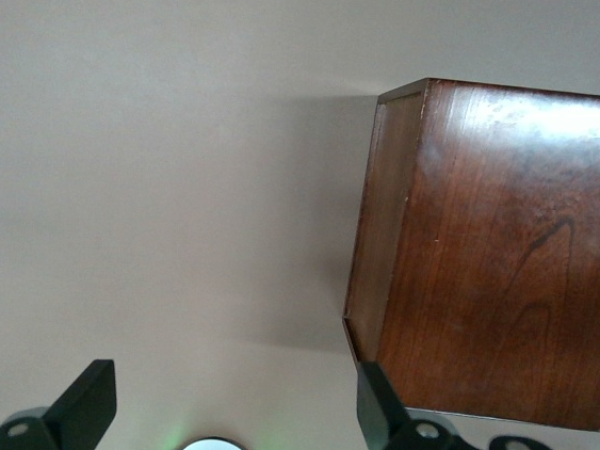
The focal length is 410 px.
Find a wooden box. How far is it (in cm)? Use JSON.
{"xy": [473, 298], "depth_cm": 41.9}
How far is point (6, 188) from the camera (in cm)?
64.0
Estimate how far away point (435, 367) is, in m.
0.438
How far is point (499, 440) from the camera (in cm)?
10.7
